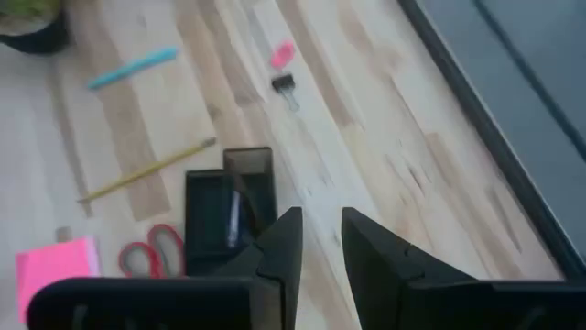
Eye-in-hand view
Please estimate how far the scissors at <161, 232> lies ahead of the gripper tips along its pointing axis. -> approximately 8.9in
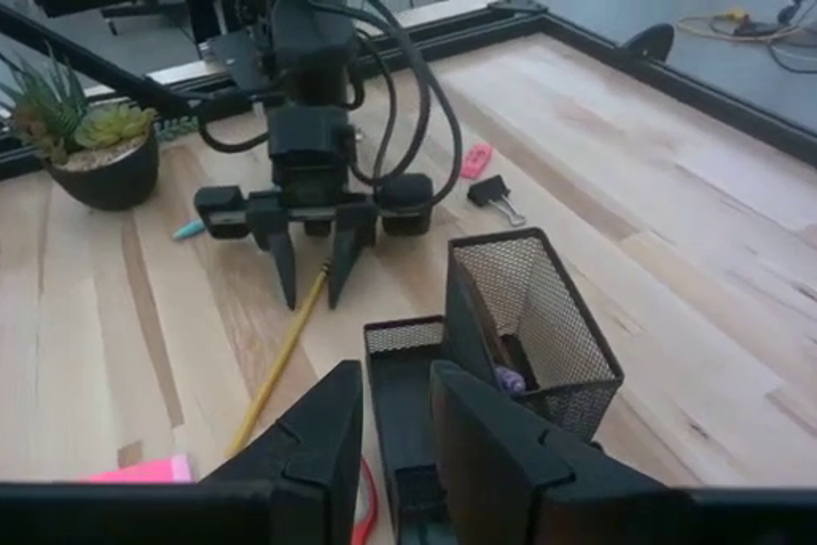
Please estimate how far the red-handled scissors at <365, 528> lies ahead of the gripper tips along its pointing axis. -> approximately 4.7in
